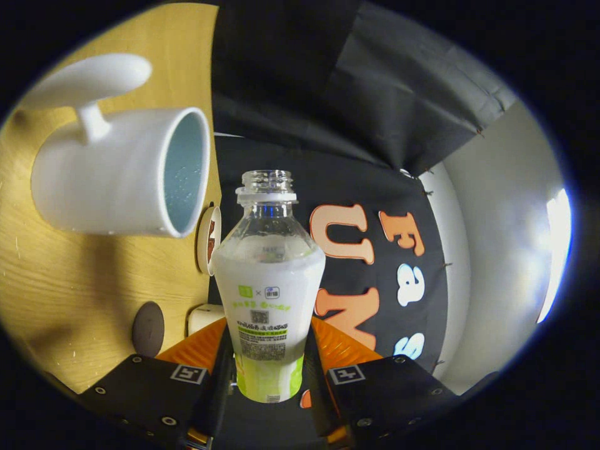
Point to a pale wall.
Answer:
[497,250]

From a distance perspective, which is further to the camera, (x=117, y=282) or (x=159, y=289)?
(x=159, y=289)

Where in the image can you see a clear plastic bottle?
[267,281]

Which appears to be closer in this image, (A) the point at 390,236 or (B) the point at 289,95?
(B) the point at 289,95

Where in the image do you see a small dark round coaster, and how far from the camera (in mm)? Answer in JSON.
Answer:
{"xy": [148, 329], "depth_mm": 128}

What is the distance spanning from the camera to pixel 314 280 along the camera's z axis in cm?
8.9

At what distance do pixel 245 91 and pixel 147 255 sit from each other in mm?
956

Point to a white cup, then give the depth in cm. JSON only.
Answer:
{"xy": [115, 178], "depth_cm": 4.3}

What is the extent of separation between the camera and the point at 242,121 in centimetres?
89.6

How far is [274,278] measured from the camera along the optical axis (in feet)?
0.255

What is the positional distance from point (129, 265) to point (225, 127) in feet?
3.393

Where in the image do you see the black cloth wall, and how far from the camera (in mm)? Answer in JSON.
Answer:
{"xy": [353, 112], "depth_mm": 895}

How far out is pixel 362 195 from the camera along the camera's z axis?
3.463 ft

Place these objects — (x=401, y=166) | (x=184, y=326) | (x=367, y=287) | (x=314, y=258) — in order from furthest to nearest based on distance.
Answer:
(x=401, y=166), (x=367, y=287), (x=184, y=326), (x=314, y=258)

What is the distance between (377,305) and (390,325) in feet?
0.454

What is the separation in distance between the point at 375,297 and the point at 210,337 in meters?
0.798

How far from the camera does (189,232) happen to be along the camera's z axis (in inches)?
3.08

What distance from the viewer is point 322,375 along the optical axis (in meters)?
0.067

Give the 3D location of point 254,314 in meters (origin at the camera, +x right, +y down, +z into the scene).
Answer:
(-0.019, 0.047, 0.083)

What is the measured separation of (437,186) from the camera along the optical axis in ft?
5.849

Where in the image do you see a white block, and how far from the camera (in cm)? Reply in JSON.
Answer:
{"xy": [205, 317], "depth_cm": 26.3}

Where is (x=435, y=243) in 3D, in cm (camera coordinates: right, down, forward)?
(93.6, 12.8, 117.1)

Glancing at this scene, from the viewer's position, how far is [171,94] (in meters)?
0.161
